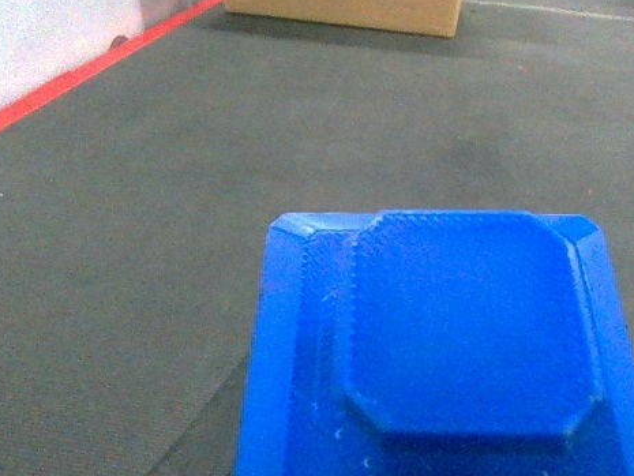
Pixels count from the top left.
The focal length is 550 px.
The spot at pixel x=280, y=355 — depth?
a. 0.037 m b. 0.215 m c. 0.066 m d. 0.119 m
c. 0.066 m
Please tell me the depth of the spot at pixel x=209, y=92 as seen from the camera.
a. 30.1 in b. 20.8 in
a. 30.1 in
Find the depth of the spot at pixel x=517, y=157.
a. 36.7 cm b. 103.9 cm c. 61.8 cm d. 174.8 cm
c. 61.8 cm
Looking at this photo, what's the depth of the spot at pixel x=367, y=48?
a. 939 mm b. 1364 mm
a. 939 mm
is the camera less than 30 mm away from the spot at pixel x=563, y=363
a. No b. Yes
a. No
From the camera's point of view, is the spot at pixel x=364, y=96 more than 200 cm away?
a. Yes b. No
b. No
